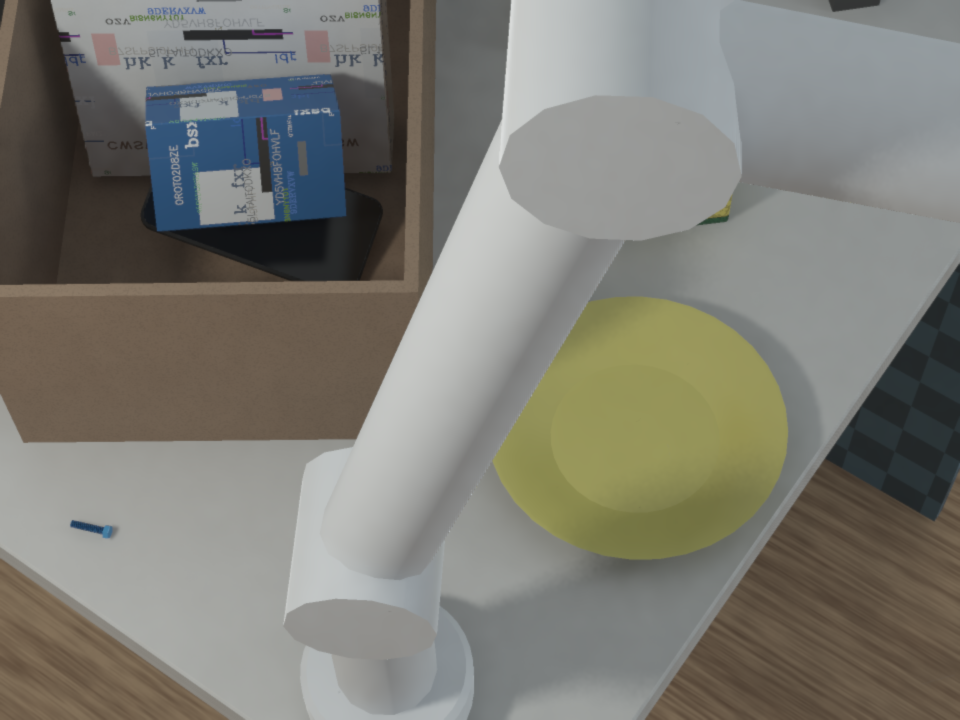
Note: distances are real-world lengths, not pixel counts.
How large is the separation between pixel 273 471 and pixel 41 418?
0.15m

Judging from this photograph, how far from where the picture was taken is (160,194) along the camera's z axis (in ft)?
3.78

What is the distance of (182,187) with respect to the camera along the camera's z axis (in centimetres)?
115.1

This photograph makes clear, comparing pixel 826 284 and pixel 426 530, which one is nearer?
pixel 426 530

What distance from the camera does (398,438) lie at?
31.08 inches

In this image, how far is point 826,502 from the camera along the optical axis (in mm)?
2198

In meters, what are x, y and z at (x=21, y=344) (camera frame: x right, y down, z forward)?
(-0.268, -0.009, 1.088)

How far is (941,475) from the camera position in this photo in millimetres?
2098

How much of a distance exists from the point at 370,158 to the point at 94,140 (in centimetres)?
18.6

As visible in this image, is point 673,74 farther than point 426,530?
No

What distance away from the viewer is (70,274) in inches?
49.33

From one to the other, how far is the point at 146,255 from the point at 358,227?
147 millimetres

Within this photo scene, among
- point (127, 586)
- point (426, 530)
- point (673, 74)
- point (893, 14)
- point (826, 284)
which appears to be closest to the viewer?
point (673, 74)

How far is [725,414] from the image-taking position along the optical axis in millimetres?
1184

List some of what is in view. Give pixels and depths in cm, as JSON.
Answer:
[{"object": "box", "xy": [245, 152], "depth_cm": 114.7}, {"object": "plate", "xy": [647, 432], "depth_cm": 118.1}]

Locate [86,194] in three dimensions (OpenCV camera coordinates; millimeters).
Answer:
(-272, -114, 1287)

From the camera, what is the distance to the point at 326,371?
1115 mm

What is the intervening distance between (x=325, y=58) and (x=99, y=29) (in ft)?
0.47
